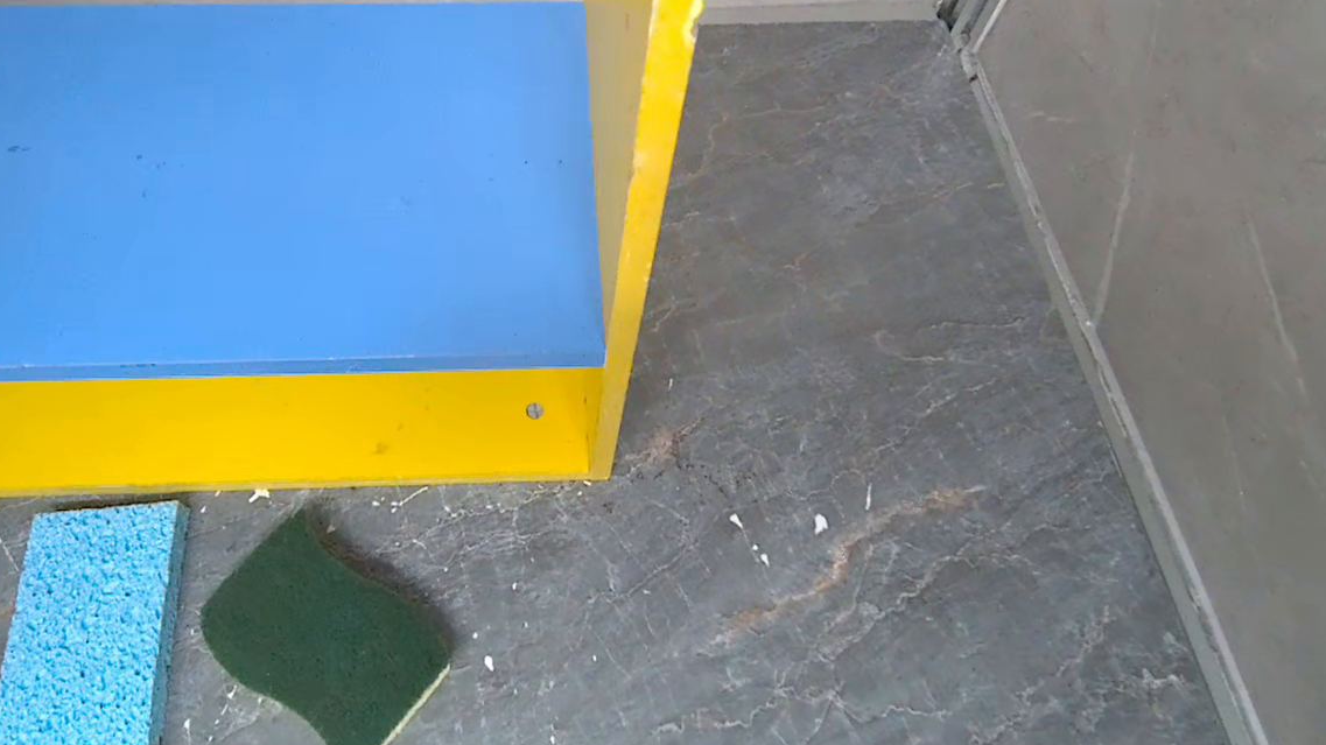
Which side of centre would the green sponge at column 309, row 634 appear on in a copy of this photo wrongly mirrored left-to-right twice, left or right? left
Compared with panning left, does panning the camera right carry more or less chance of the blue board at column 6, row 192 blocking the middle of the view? less
